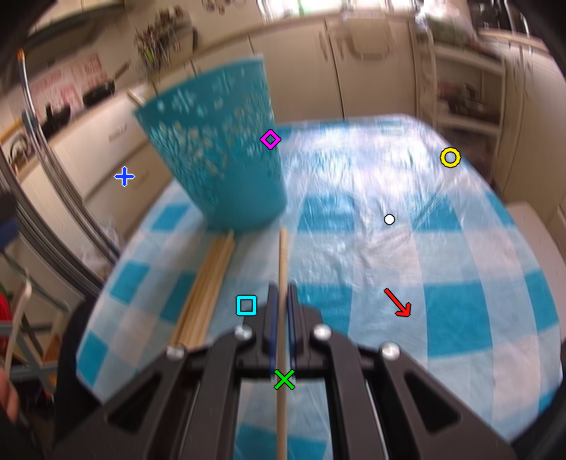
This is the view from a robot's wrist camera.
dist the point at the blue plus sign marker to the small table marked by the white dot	1289 millimetres
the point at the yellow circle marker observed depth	228 millimetres
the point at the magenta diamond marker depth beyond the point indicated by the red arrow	58 millimetres
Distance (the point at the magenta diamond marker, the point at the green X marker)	185 millimetres
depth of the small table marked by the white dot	190 millimetres
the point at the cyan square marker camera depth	165 millimetres
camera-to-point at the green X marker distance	96 millimetres
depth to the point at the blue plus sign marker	948 millimetres
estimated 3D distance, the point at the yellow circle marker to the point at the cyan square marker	324 millimetres
